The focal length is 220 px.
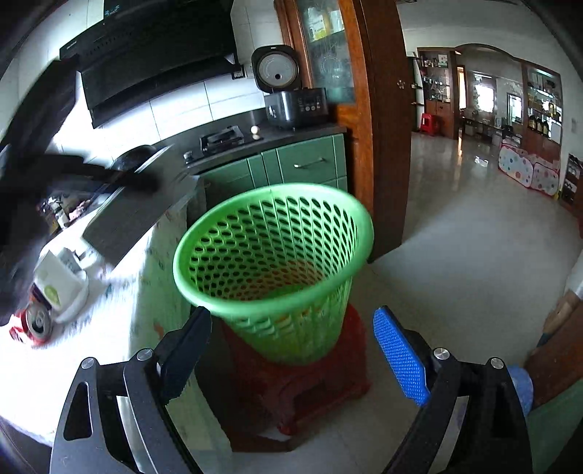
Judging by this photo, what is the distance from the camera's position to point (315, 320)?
25.9 cm

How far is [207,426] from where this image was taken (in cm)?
18.9

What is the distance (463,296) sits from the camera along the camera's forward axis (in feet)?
3.041

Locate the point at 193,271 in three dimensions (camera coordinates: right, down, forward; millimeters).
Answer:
(-137, 32, 294)

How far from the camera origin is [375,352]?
83.6cm

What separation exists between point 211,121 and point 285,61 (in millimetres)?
546

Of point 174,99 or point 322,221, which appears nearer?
point 322,221

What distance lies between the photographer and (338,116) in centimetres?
92.3

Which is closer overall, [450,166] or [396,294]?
[396,294]

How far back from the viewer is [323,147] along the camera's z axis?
89.5cm

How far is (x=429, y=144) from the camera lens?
3107 mm

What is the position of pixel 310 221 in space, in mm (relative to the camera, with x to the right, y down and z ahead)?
(36, -49, 405)

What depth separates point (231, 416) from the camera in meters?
0.692

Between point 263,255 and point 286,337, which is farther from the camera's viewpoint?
point 263,255

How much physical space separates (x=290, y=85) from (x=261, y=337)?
1.252 m

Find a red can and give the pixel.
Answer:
(35,325)

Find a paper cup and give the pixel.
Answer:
(55, 288)

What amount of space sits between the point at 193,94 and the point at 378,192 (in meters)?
1.130

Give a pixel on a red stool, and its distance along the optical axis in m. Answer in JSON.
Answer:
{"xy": [292, 383], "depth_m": 0.396}

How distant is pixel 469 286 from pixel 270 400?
1.200 m
